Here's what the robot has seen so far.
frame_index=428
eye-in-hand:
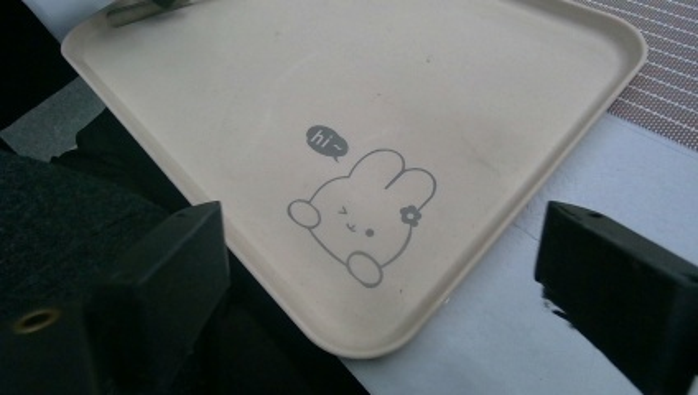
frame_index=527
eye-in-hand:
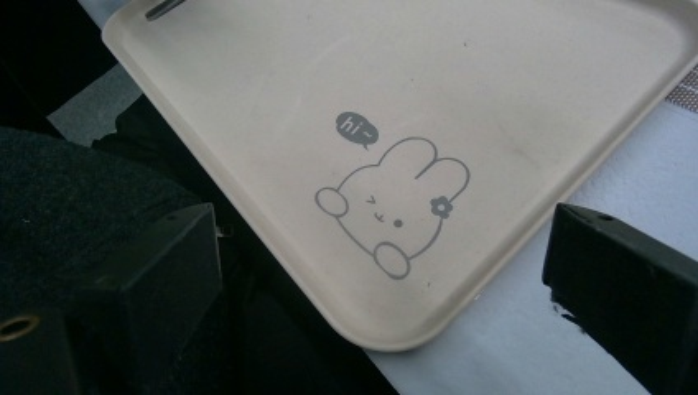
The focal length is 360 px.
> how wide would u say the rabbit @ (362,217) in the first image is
Approximately 0.065 metres.
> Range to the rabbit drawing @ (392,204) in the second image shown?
Approximately 0.192 metres.
